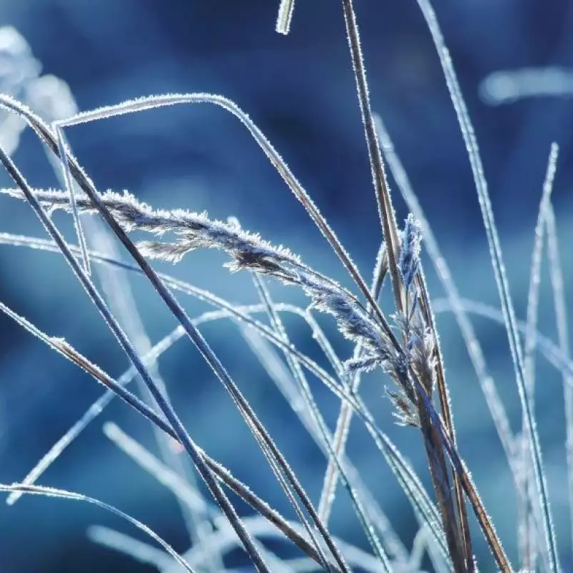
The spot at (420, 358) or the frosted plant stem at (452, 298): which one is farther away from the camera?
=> It would be the frosted plant stem at (452, 298).
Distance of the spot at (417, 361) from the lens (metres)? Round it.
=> The camera is 0.26m from the spot at (417, 361).
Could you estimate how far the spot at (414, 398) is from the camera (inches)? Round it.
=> Close to 10in.
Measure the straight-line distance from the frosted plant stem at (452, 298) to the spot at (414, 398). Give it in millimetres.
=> I'd say 80mm.
